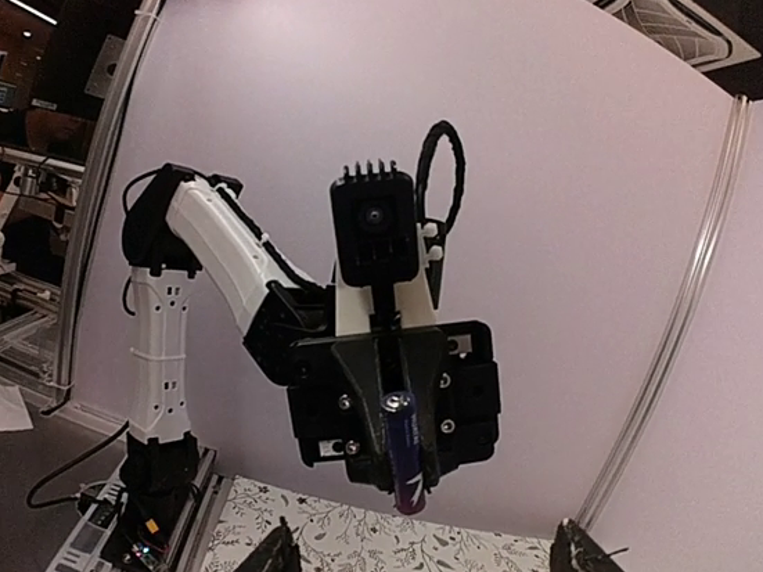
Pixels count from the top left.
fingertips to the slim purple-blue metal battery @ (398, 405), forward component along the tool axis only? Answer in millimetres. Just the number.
42
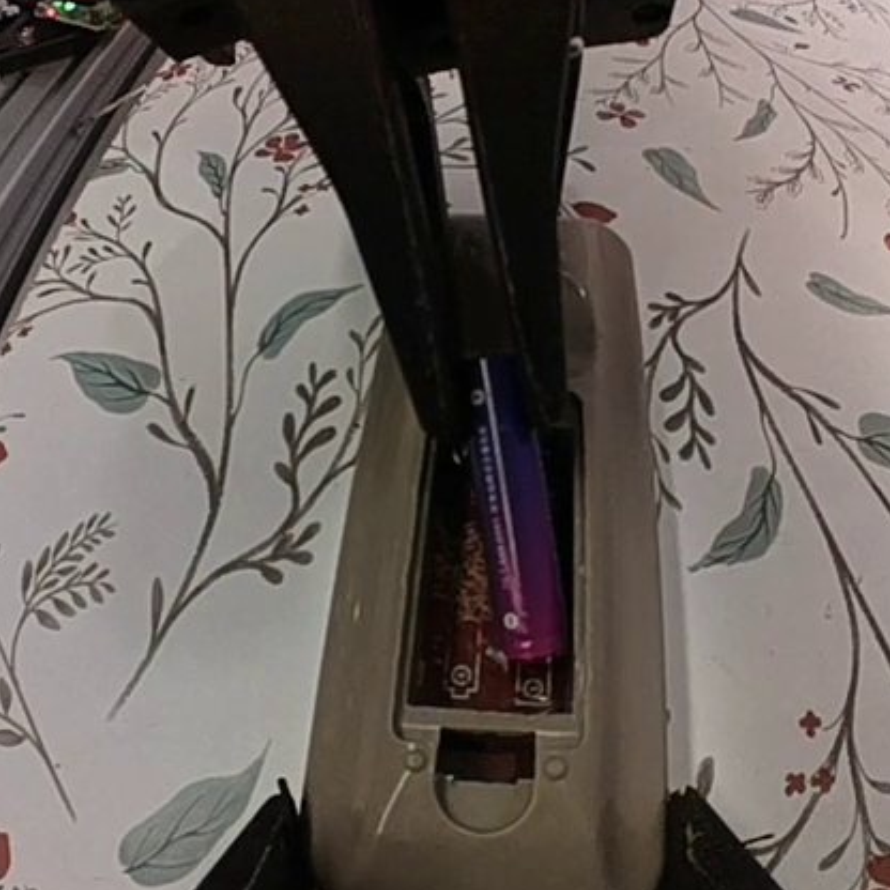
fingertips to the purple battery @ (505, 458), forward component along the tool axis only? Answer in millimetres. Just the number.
31
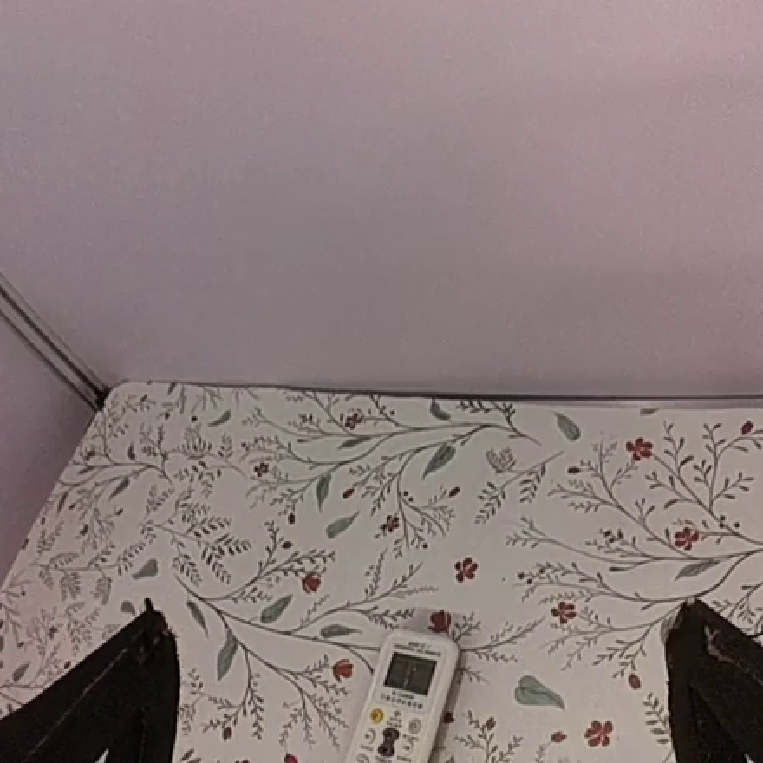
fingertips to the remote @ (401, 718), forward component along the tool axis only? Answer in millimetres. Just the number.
115
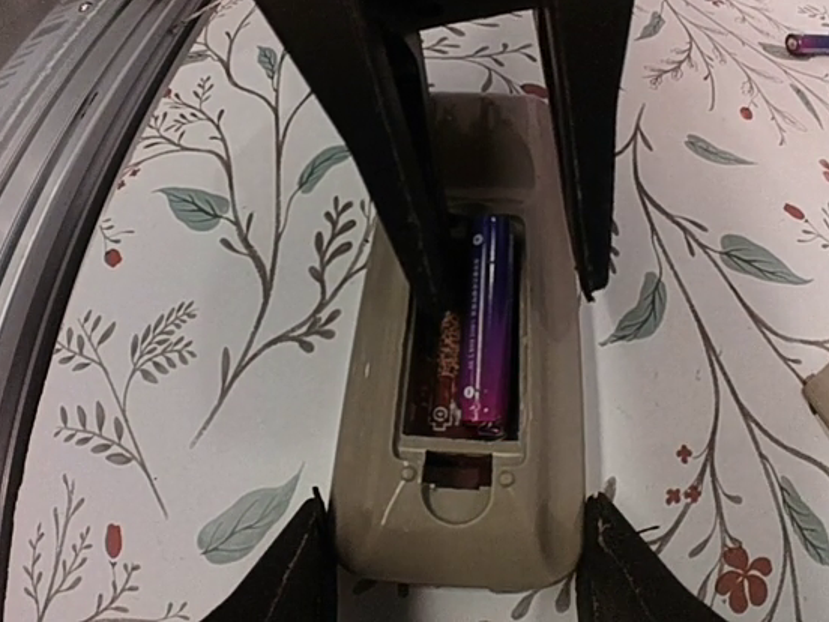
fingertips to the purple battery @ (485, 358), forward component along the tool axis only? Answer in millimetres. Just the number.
17
